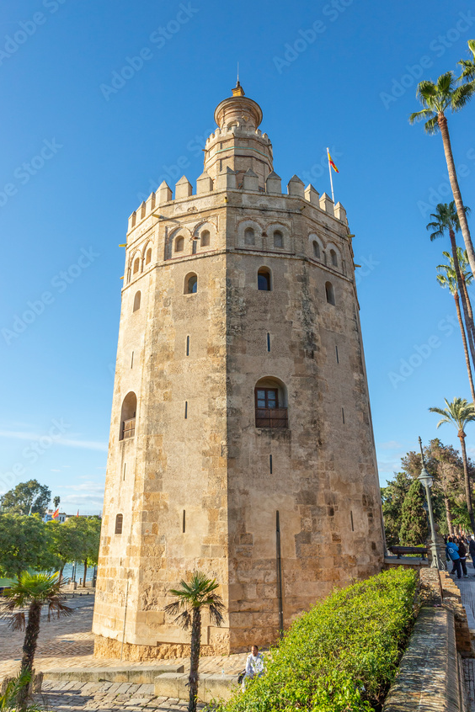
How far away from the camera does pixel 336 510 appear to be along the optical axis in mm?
13788

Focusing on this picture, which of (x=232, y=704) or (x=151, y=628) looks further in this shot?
(x=151, y=628)

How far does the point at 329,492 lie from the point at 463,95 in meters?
16.6

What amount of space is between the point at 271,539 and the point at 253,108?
16741 mm

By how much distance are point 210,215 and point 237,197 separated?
1.04 metres

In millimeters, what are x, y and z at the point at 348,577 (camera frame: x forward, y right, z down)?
(13514, 3000, 6001)

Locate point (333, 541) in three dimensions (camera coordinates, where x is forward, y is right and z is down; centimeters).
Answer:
(1344, 259, 501)

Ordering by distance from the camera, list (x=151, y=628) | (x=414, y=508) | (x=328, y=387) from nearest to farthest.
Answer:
(x=151, y=628), (x=328, y=387), (x=414, y=508)

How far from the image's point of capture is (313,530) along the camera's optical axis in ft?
43.4

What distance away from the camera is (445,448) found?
148 feet

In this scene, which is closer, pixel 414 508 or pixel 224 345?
pixel 224 345

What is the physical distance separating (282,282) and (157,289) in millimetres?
3995

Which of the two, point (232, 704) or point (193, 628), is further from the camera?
point (193, 628)

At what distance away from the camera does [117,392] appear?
54.1 ft

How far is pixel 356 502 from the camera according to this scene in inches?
571

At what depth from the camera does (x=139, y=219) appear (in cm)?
1782

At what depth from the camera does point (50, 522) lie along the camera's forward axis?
40.0 metres

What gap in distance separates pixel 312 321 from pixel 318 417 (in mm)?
2980

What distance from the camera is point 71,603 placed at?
31.1 m

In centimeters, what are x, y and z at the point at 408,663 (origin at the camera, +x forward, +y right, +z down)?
(627, 212, 383)

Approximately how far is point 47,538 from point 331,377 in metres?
24.9

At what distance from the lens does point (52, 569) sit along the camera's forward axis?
36248 millimetres

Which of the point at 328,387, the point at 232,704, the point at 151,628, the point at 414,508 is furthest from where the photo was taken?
the point at 414,508
